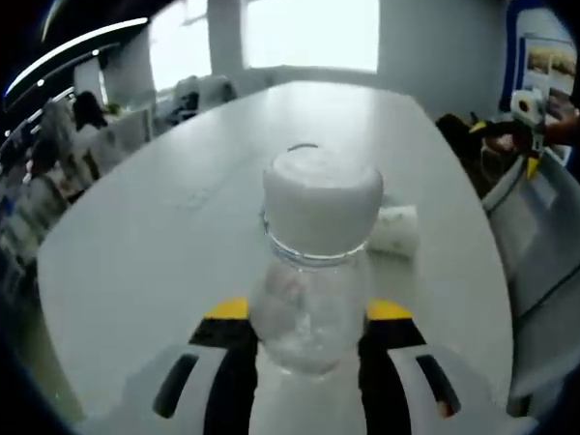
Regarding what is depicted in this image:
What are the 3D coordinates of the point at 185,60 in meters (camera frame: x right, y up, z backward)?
(-1.863, 2.662, -2.398)

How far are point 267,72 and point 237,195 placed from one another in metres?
2.601

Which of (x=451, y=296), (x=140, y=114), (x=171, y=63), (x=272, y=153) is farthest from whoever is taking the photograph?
(x=171, y=63)

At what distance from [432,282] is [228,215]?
32.9cm

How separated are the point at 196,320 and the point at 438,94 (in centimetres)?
262.2

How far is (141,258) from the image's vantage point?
0.271m

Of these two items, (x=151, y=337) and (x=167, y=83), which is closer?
(x=151, y=337)

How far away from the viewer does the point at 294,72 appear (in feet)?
6.841

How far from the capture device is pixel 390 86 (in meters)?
1.738

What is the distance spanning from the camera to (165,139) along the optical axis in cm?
70.3

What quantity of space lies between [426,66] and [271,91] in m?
1.733

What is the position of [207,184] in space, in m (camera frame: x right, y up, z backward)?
(-0.178, 0.071, -0.412)

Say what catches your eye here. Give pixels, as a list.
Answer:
- clear white-capped plastic bottle (314, 268)

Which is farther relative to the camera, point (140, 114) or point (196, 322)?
point (140, 114)

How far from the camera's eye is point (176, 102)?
2115 millimetres

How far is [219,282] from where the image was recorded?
24.3 cm

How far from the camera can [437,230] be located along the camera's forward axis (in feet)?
0.917

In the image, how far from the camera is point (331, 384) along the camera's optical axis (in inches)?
5.85
